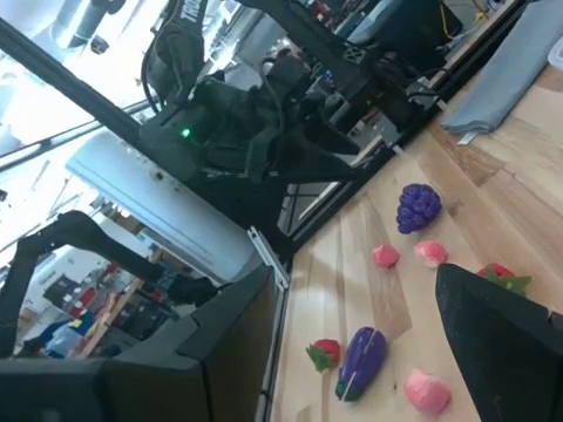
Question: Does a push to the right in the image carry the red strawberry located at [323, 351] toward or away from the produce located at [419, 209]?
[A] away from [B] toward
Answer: B

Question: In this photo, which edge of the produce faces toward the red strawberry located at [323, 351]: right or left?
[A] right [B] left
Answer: B

